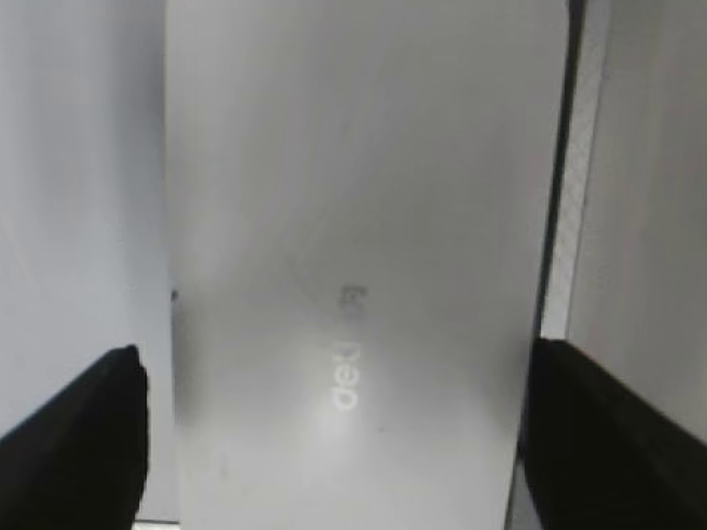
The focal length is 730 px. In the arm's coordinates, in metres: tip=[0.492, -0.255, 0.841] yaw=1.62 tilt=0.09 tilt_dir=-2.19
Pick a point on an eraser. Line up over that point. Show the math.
Eraser: pixel (360, 270)
Where the gripper would land: (335, 365)
Offset right in the image: about 0.005 m
Offset up in the image: about 0.018 m
Image right, in the arm's axes = (cos(yaw), sin(yaw)) = (cos(1.62), sin(1.62)) = (-0.049, 0.999)
Image up, in the arm's axes = (-sin(yaw), cos(yaw)) = (-0.999, -0.049)
Move = offset right * image right + offset up * image up = 0.005 * (-0.049, 0.999) + 0.018 * (-0.999, -0.049) = (-0.018, 0.004) m
Goal = tip + move = (0.492, -0.255) + (-0.018, 0.004) = (0.474, -0.251) m
Length of the move = sqrt((-0.018)^2 + 0.004^2) = 0.018 m
Lined up to begin with (within 0.02 m)? 0.018 < 0.02, so yes
